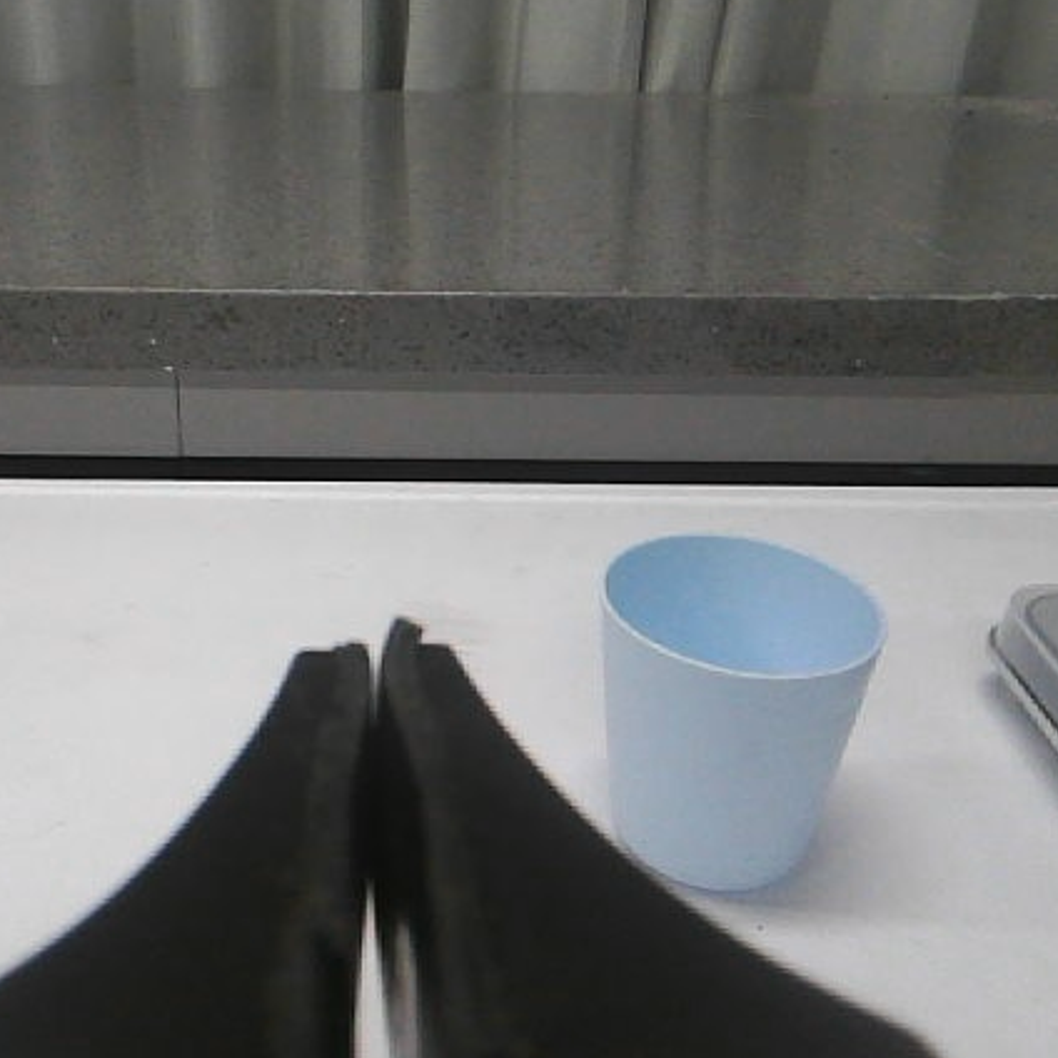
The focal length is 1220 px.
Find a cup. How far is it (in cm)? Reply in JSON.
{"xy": [734, 702], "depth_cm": 31.7}
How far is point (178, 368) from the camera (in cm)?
56.6
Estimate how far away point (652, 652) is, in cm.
32.5
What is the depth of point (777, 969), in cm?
6.6
